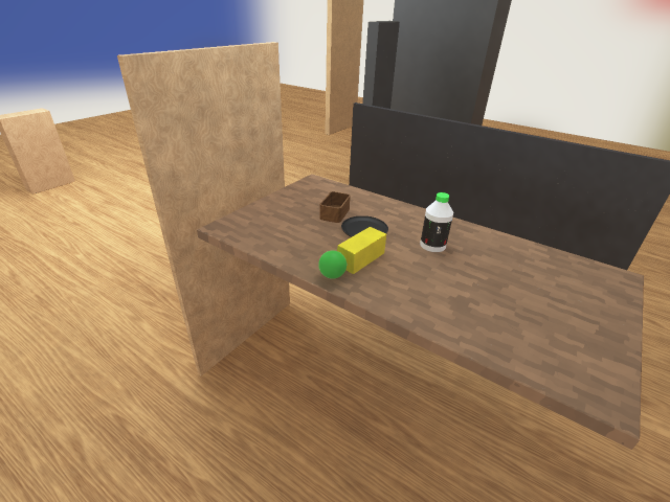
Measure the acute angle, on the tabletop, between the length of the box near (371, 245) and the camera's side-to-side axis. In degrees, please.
approximately 48 deg

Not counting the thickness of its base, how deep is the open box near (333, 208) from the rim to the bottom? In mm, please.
approximately 43mm

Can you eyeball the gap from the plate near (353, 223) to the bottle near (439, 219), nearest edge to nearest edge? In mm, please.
approximately 91mm

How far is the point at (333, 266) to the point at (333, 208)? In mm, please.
approximately 283mm

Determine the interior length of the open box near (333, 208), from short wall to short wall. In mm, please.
approximately 95mm

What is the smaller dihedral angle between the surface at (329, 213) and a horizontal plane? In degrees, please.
approximately 90 deg

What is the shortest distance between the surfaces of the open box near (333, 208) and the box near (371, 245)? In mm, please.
approximately 140mm

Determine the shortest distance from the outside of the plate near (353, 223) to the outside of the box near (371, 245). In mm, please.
approximately 15mm

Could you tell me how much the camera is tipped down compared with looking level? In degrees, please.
approximately 33 deg

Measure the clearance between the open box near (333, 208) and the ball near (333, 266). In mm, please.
approximately 220mm

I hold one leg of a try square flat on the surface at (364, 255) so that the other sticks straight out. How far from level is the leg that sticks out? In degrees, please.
approximately 1 deg

